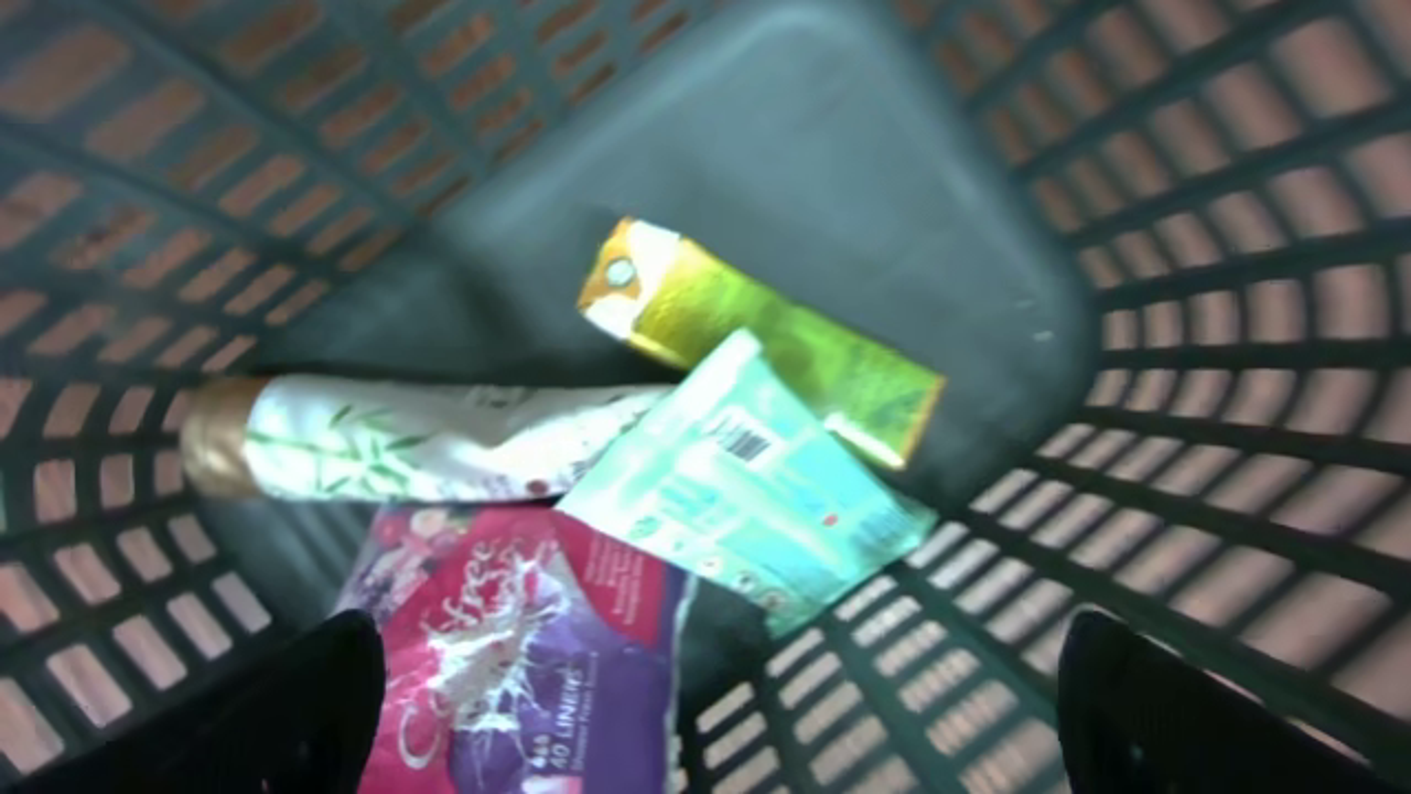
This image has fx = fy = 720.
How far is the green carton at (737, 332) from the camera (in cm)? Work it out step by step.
Physical size: about 14.2 cm
Endpoints: (596, 261), (925, 426)
Size in pixels = sqrt((925 - 596)^2 + (426 - 261)^2) = 368 px
Depth = focal length * physical size / size in pixels = 720 * 14.2 / 368 = 27.8 cm
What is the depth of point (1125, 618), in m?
0.201
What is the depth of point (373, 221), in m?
0.272
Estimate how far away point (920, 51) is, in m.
0.303
